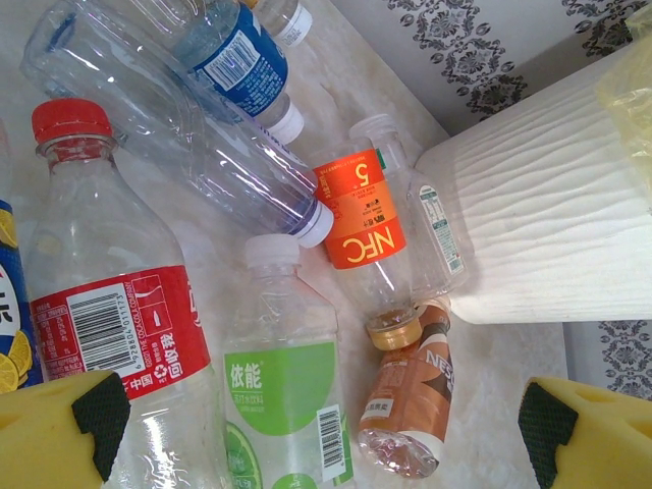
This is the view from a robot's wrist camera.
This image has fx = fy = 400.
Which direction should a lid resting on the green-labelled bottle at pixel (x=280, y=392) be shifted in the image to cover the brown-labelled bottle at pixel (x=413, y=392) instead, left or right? right
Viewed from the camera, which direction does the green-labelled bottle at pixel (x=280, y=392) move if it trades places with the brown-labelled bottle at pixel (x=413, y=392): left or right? right
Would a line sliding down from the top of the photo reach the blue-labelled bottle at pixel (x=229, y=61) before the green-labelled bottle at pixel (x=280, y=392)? yes
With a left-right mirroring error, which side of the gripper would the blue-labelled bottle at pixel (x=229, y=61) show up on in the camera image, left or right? right
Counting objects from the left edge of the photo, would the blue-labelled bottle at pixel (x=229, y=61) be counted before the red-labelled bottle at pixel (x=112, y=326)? no
